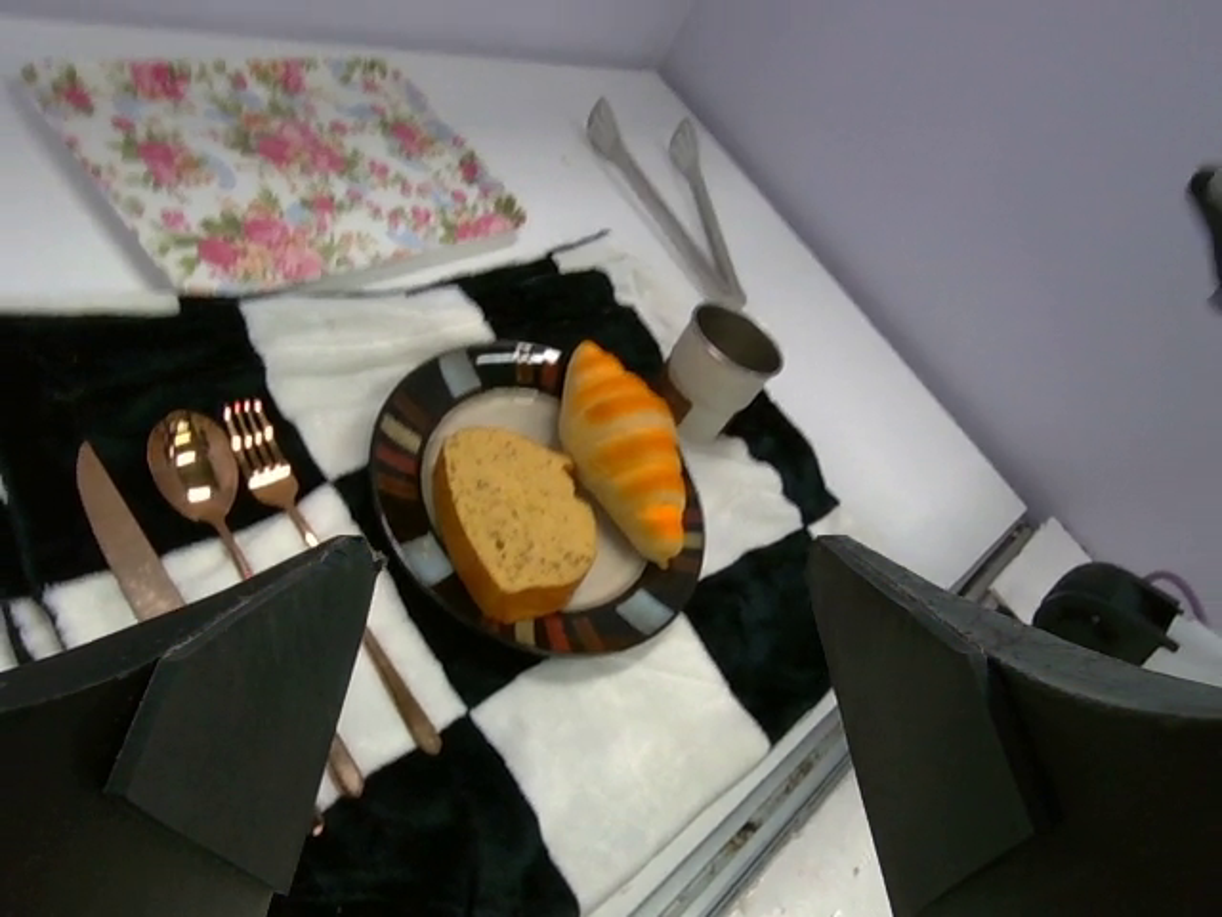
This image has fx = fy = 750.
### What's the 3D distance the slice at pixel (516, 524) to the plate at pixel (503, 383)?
Somewhere around 119mm.

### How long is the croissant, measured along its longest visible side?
About 121mm, I think.

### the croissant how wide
About 73mm, judging by the image.

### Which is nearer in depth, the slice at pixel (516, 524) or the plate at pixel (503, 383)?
the slice

